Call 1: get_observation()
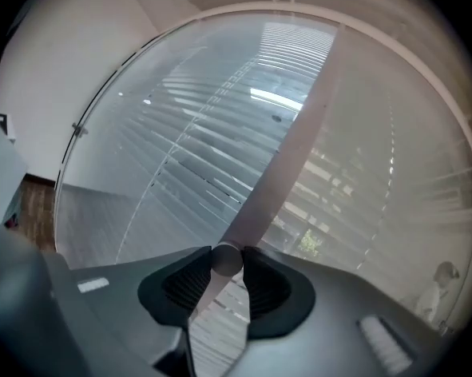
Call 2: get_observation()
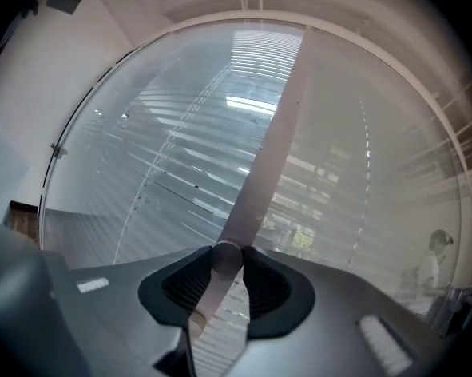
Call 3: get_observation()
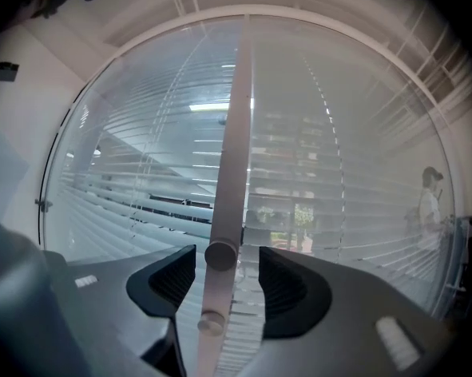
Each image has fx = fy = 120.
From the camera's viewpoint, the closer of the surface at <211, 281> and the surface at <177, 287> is the surface at <177, 287>.
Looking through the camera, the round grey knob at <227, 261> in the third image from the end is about 9.4 centimeters away.
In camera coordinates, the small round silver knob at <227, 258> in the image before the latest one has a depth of 9.5 centimeters.
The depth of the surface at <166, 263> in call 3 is 5.5 centimeters.
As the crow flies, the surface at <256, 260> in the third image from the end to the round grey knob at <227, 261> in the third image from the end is 3.1 centimeters.
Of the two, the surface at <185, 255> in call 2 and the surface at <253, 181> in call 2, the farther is the surface at <253, 181> in call 2.
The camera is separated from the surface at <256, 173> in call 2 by 11.0 centimeters.
